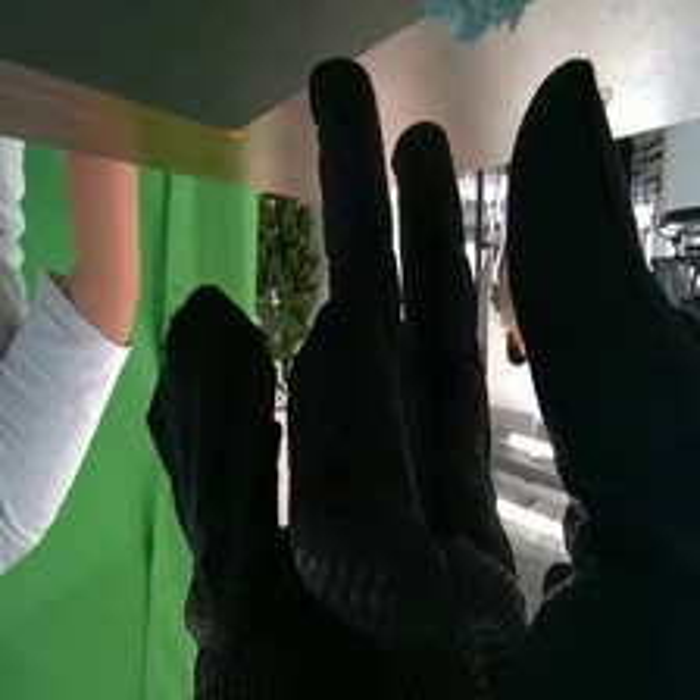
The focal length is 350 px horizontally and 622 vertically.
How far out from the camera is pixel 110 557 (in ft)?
2.996

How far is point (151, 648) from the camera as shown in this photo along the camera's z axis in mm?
992

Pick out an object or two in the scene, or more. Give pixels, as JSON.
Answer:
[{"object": "teal flower", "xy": [476, 14]}]

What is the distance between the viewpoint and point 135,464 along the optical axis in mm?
947

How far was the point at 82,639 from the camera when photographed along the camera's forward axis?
2.897ft

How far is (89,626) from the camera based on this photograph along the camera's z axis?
2.923 ft

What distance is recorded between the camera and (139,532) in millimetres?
956

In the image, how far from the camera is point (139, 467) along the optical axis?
0.951 m
